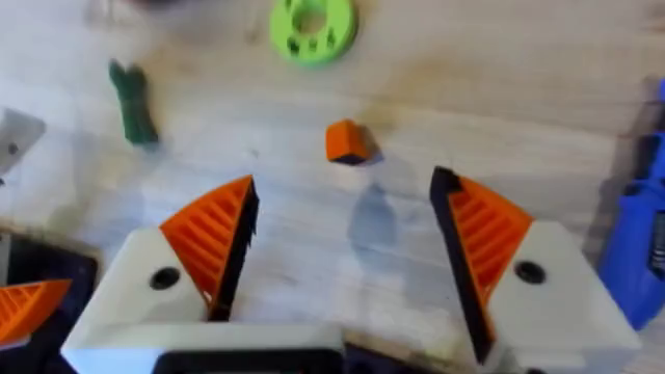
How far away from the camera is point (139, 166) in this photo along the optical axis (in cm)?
46.7

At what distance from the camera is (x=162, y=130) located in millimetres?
465

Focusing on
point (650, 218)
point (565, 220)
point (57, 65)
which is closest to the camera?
point (650, 218)

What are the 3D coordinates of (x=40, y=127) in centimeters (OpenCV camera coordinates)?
(-40.5, -7.4, 51.8)

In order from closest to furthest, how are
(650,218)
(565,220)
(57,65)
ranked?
(650,218) → (565,220) → (57,65)

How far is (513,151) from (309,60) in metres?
0.227

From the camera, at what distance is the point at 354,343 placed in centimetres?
38.0

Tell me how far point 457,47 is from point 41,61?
1.827ft

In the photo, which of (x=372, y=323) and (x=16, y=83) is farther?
(x=16, y=83)

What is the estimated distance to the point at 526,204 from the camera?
0.352m

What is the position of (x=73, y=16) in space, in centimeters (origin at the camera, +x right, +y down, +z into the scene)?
(-36.6, -23.0, 52.7)

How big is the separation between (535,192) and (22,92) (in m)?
0.665

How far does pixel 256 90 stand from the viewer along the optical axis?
439mm

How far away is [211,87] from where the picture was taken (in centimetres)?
45.5

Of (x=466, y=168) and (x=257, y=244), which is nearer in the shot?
(x=466, y=168)

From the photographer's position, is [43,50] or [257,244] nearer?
[257,244]

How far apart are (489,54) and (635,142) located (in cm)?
15.1

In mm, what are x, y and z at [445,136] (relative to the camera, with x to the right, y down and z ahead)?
(107, -45, 378)

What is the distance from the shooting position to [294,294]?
400 millimetres

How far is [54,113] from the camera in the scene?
513 mm

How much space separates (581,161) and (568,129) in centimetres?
3.2

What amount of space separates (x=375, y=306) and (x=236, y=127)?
0.251 m

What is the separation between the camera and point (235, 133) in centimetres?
43.9
